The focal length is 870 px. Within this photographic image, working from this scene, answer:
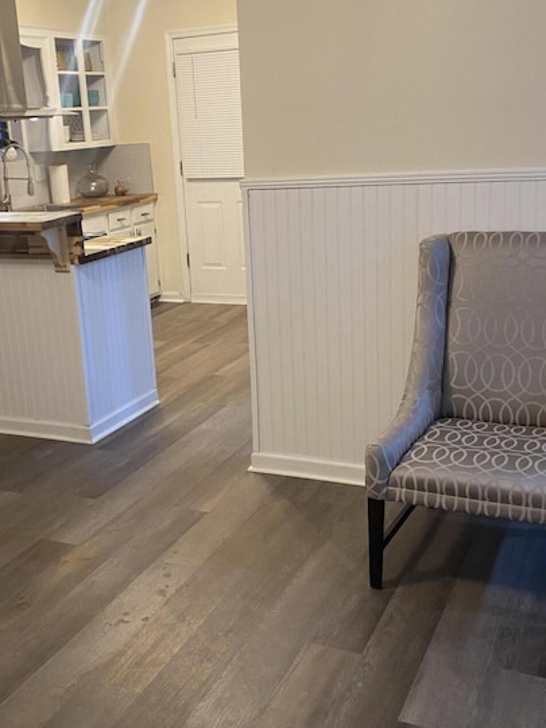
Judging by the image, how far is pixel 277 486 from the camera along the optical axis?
3.52m

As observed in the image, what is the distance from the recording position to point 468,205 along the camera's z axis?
3.08 metres

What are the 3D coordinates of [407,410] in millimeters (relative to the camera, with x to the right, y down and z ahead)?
(439, 150, 2881)

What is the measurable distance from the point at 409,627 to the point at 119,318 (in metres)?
2.25

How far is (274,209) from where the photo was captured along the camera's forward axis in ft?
11.0

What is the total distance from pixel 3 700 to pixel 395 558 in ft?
4.27

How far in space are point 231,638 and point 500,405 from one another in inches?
45.9

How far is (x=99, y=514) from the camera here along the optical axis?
3.33m

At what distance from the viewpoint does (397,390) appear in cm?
337

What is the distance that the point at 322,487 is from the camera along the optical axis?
11.5ft

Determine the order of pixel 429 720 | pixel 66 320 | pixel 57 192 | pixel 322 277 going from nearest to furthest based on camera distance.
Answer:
pixel 429 720 < pixel 322 277 < pixel 66 320 < pixel 57 192

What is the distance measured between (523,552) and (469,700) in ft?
2.59

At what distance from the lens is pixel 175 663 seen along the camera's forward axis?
2430mm

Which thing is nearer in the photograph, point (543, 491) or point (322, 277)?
point (543, 491)

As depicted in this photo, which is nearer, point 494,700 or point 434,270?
point 494,700

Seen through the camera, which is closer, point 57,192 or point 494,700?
point 494,700

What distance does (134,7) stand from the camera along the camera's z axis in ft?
21.2

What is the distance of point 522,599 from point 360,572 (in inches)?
19.5

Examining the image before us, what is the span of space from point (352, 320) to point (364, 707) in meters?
1.51

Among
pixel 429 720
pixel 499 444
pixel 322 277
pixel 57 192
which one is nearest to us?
pixel 429 720

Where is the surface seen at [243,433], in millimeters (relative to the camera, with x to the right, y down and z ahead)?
(-141, 323, 4087)

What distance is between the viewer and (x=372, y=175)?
3.16m

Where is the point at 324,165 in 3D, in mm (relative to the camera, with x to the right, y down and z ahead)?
(192, -748, 3242)
